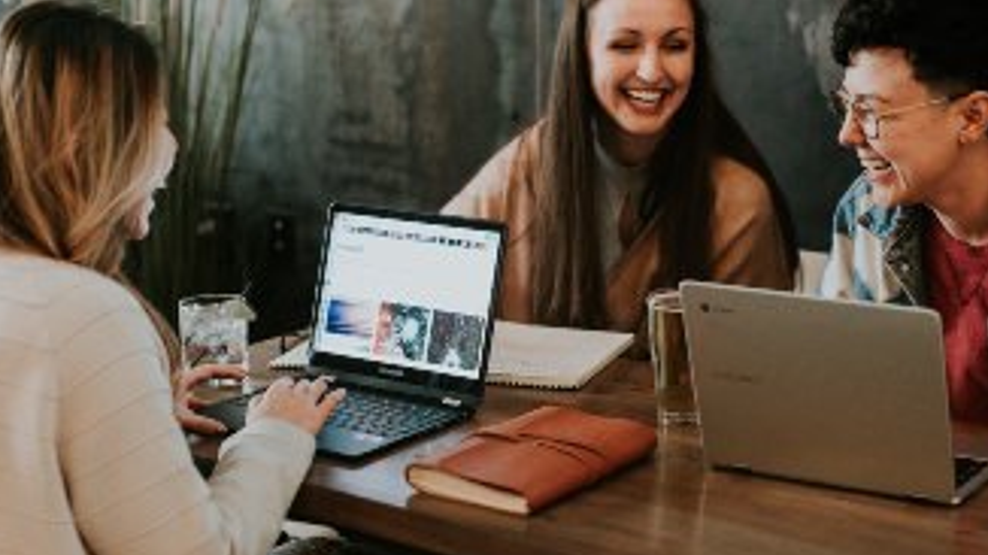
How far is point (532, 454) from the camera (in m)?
1.442
